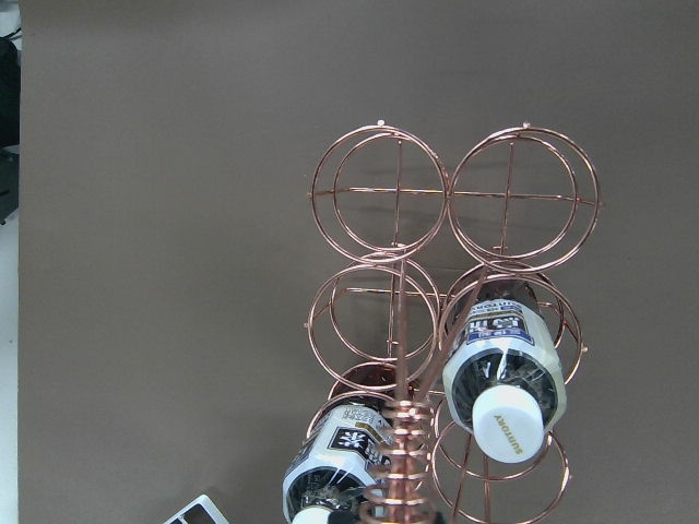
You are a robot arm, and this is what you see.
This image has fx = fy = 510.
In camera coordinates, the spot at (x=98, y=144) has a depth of 479 mm.
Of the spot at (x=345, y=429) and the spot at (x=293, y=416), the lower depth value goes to the spot at (x=345, y=429).
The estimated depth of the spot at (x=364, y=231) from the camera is 461 mm.
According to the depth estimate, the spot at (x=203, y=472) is 489 mm from the camera.
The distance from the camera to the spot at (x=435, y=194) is 453 mm.
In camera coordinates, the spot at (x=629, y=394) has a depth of 447 mm.
